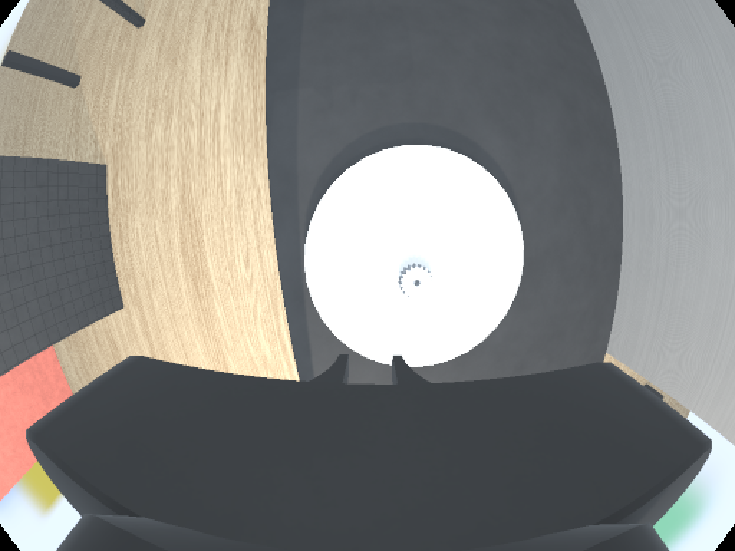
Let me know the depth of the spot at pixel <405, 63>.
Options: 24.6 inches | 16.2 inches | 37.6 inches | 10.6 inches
10.6 inches
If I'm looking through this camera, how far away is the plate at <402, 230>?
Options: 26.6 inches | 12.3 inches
12.3 inches
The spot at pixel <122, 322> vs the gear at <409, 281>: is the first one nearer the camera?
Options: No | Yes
No
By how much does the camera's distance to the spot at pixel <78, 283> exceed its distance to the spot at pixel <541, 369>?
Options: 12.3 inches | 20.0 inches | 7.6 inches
12.3 inches
